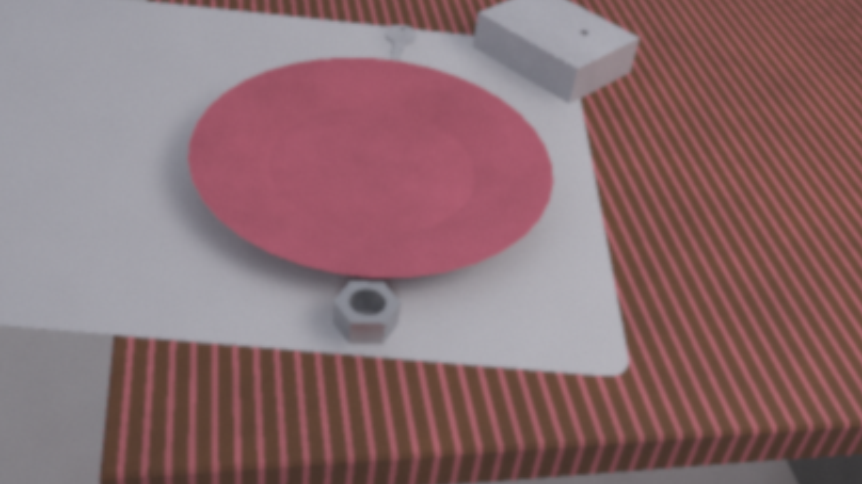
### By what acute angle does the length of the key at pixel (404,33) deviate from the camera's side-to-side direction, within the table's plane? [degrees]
83°

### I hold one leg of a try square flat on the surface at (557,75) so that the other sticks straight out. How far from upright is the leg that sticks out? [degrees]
90°

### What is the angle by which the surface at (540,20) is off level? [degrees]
0°

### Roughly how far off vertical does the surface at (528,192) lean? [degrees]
80°

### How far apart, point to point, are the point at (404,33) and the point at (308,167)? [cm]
19.9cm

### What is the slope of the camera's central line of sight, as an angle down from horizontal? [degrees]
41°

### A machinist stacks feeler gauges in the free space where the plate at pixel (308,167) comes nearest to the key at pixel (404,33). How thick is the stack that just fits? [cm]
2.3cm

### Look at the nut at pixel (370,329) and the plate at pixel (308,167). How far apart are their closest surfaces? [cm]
0.6cm

